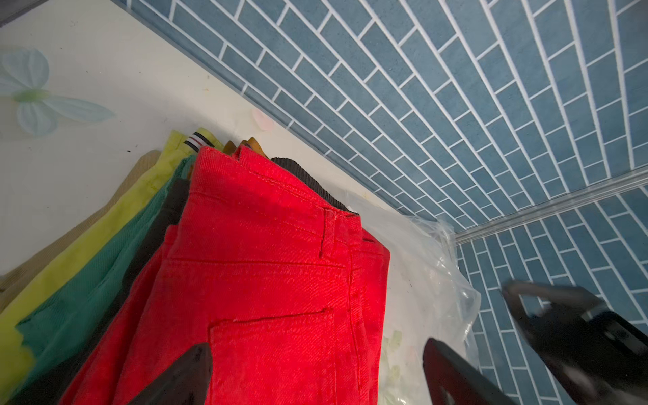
The surface at column 258, row 192 or the surface at column 245, row 63, farther from camera?
1: the surface at column 258, row 192
2: the surface at column 245, row 63
2: the surface at column 245, row 63
Tell me if the surface at column 303, row 52 is nearer to the camera than 7.9 inches.
1: Yes
2: No
2: No
Camera distance of the surface at column 539, row 164?
1: 23.9 inches
2: 50.6 inches
1: 23.9 inches
Using depth, how far is the surface at column 258, row 192 from the surface at column 424, row 17?
1: 11.6 inches
2: 16.4 inches
3: 23.3 inches
2: 16.4 inches
the depth at the surface at column 498, row 253?
1: 31.3 inches
2: 52.1 inches
1: 31.3 inches
The surface at column 424, row 17 is how far from the camera?
1: 4.1 inches
2: 2.1 inches
3: 14.9 inches
4: 7.8 inches
3: 14.9 inches
Estimate the distance that separates the surface at column 245, row 63 and the surface at column 196, row 108.
1: 3.3 inches
2: 5.4 inches
2: 5.4 inches
Let me know the depth of the surface at column 196, row 108.
1: 15.6 inches
2: 4.3 inches
3: 29.8 inches
4: 8.2 inches
1: 15.6 inches
